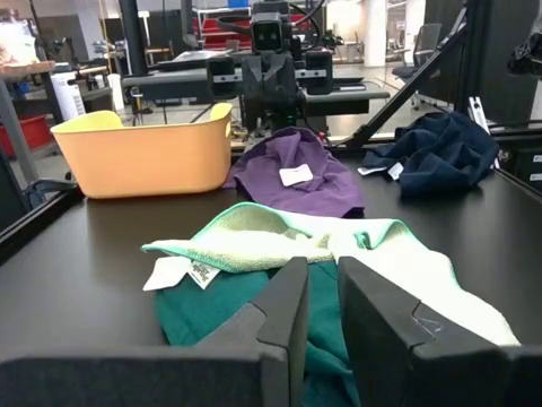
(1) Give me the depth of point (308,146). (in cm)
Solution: Approx. 57.9cm.
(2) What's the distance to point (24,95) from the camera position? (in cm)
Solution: Approx. 343.1cm.
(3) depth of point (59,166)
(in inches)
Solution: Approx. 135.3in.
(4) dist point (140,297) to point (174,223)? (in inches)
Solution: Approx. 6.3in.
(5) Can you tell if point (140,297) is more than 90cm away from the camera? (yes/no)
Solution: No.
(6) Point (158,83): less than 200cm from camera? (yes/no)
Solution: Yes.
